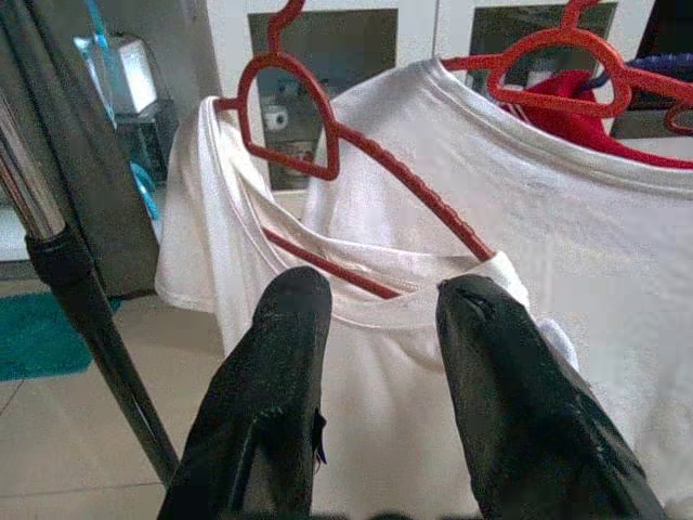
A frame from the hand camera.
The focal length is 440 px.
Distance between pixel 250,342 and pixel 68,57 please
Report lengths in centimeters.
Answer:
107.5 centimeters.
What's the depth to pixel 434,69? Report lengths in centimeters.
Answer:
27.9 centimeters.
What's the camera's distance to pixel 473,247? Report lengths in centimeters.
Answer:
20.6 centimeters.
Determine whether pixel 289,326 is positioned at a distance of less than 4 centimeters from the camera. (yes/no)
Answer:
No.
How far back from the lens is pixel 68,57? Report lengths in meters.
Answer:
0.887 meters.
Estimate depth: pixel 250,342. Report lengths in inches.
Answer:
2.8 inches.
